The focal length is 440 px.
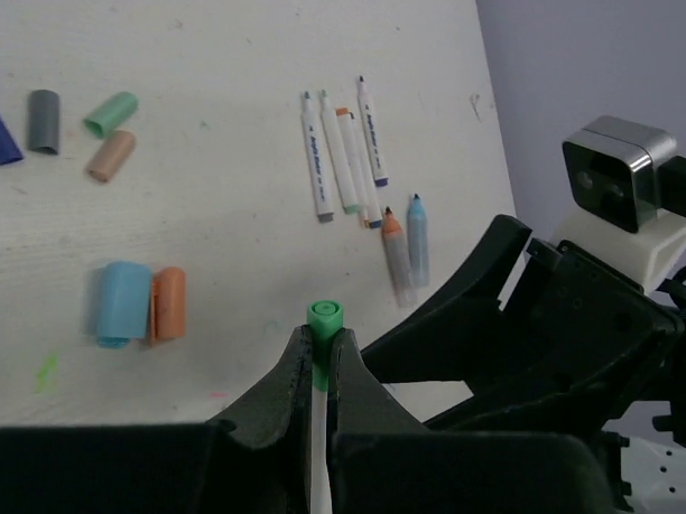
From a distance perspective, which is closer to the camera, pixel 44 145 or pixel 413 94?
pixel 44 145

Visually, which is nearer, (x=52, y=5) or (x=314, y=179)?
(x=52, y=5)

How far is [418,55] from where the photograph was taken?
0.55 meters

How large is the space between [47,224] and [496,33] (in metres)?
0.78

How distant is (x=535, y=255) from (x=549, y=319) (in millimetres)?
33

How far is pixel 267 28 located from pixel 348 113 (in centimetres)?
9.8

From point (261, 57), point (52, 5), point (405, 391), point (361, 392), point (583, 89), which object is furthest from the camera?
point (583, 89)

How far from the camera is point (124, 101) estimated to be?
0.25m

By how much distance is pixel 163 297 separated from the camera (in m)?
0.24

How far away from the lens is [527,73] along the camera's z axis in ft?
2.41

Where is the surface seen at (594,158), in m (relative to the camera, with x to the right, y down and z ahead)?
(0.106, -0.042, 0.180)

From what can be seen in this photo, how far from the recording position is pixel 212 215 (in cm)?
29.4

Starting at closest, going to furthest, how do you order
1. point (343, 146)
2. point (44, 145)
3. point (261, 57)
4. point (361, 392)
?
point (361, 392) < point (44, 145) < point (261, 57) < point (343, 146)

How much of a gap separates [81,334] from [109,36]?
0.17m

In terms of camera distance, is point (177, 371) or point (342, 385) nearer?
point (342, 385)

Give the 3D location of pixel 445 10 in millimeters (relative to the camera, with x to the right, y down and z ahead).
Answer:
(150, -359, 628)

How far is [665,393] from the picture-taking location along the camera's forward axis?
21.3cm

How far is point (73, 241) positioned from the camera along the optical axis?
0.752ft

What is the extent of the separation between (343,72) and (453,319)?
294 millimetres

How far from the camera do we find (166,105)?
27.9 cm

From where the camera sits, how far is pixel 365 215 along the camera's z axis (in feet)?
1.35

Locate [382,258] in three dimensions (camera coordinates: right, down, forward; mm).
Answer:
(40, 1, 434)

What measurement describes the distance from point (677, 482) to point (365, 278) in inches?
15.28
